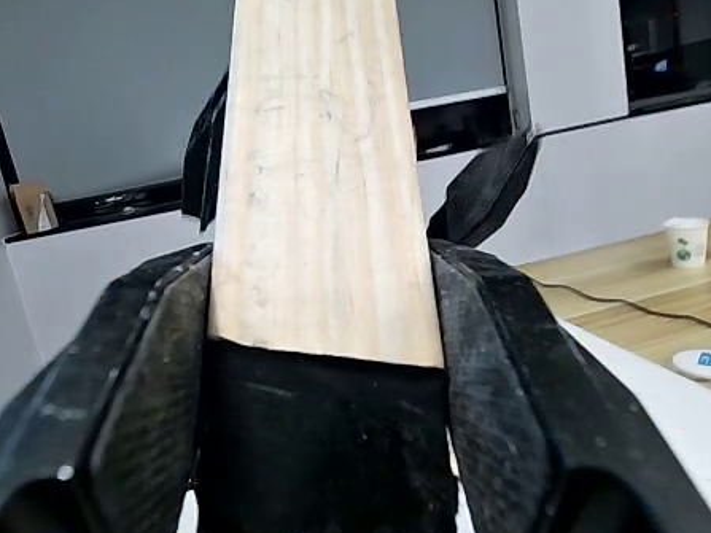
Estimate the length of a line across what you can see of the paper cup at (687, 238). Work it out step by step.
True size ≈ 9.5 cm
Endpoints: (687, 218), (687, 268)
Size in the image = 268 - 218 = 50 px
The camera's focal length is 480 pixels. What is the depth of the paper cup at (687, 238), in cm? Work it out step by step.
Distance = focal length * true size / size in the image = 480 * 9.5 / 50 = 91.2 cm
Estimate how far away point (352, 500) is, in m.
0.077
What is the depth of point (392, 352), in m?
0.081
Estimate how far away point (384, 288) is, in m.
0.085
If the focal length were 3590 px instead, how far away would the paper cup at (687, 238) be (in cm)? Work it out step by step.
Distance = focal length * true size / size in the image = 3590 * 9.5 / 50 = 682.1 cm
